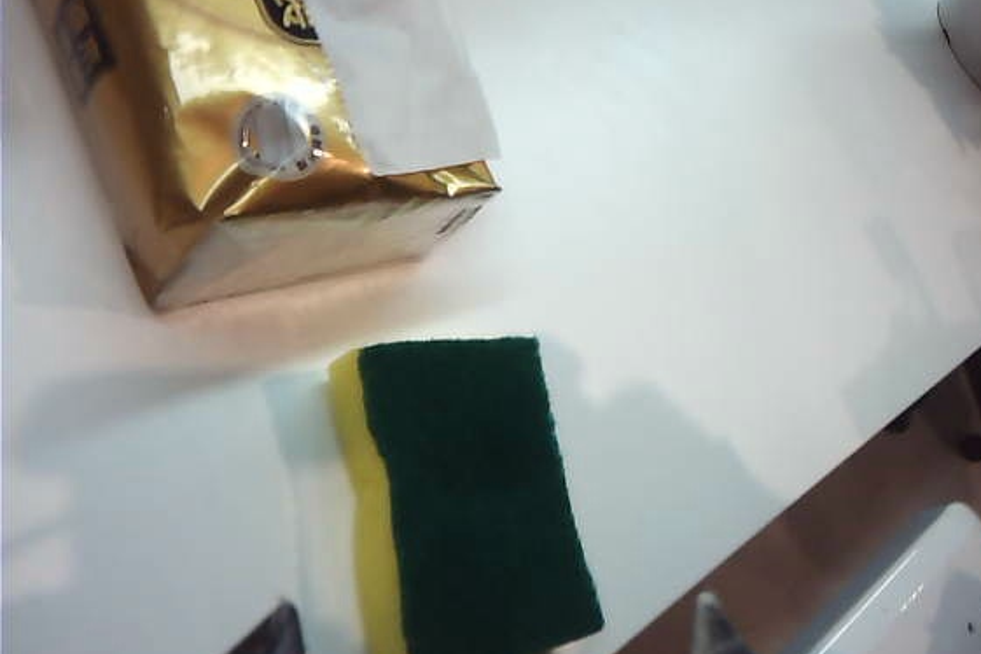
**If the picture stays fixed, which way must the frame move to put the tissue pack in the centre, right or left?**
left

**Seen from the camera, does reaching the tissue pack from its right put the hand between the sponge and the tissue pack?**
yes

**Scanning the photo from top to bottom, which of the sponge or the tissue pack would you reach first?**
the tissue pack

